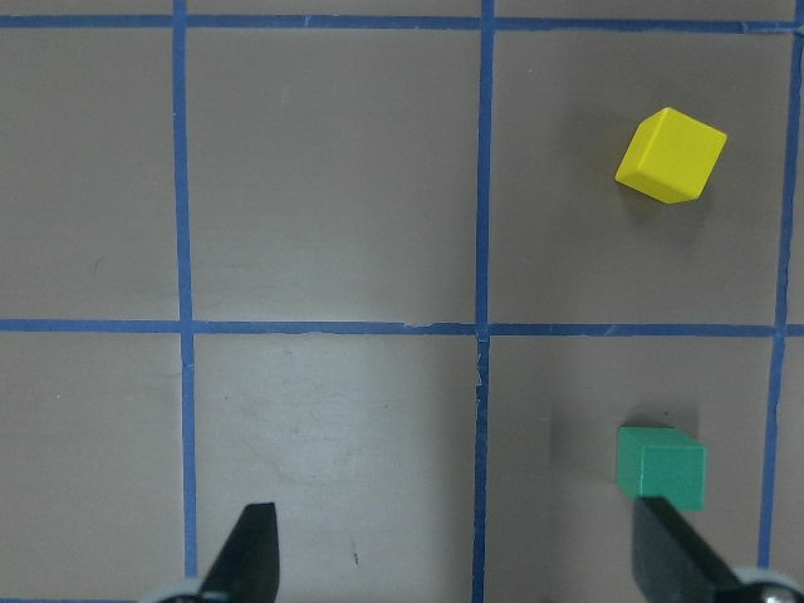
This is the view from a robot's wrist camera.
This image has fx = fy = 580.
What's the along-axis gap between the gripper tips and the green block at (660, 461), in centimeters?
Around 26.6 centimeters to go.
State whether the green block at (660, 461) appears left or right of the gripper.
Should be right.
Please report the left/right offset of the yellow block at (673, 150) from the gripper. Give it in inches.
Close to 7.0 inches to the right.
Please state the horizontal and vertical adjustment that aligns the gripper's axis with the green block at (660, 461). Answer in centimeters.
You'd move 17.5 centimeters to the right and 9.1 centimeters down.
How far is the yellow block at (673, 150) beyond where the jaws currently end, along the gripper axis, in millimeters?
About 274 millimeters, forward only.
